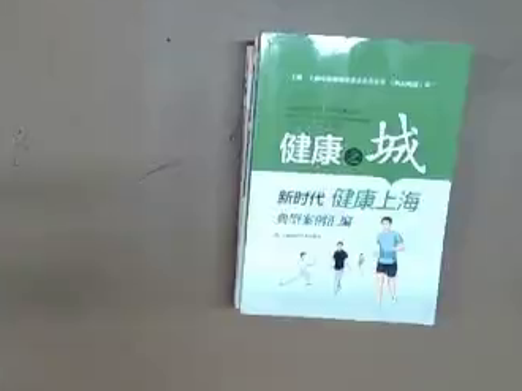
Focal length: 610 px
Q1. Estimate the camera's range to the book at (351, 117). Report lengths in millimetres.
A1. 509

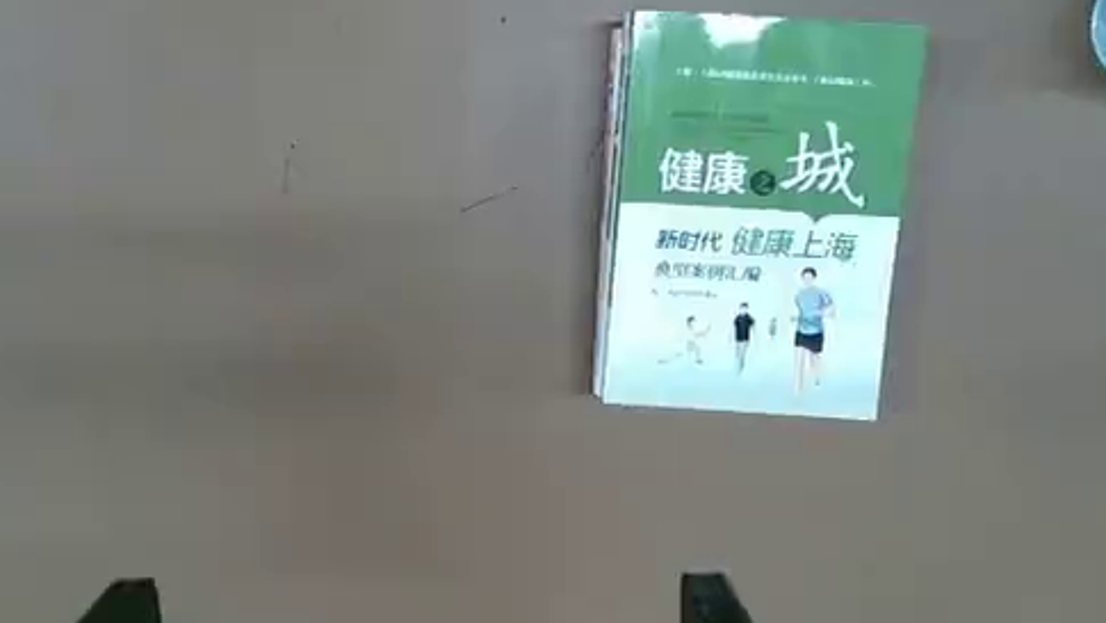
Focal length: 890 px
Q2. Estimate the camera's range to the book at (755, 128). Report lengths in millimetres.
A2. 525

